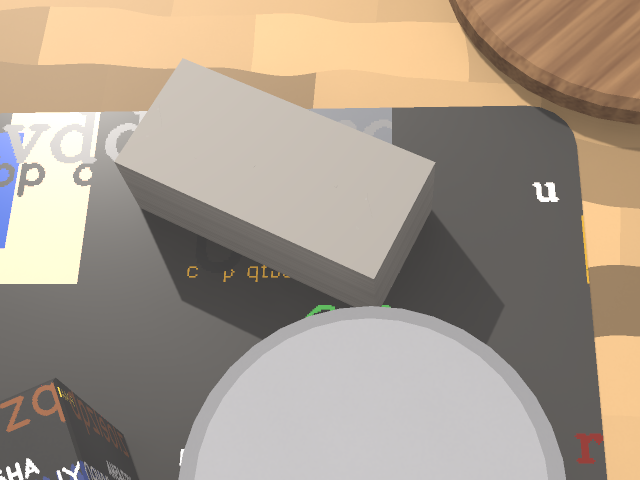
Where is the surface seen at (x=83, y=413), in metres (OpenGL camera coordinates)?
(-0.062, -0.046, -0.253)

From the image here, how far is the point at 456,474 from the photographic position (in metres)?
0.179

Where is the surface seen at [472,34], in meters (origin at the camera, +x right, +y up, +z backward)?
(0.054, 0.073, -0.340)

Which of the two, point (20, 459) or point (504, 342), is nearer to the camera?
point (20, 459)

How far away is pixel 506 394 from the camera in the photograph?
0.184 meters

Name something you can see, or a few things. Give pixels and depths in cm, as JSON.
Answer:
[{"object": "block", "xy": [279, 184], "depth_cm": 29.2}]

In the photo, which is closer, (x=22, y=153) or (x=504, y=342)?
(x=504, y=342)

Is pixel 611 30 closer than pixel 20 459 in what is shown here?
No

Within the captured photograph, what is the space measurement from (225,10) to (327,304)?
0.124 meters

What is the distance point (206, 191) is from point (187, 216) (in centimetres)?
2.2

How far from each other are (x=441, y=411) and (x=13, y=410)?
11.1cm

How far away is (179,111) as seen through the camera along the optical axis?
305 millimetres

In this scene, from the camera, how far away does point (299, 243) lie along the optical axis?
284 millimetres

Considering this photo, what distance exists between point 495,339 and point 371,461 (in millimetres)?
130

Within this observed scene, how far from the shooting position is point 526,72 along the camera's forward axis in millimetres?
327

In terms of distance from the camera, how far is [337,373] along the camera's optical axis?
18.8cm

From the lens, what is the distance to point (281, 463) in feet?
0.596

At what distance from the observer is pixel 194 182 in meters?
0.295
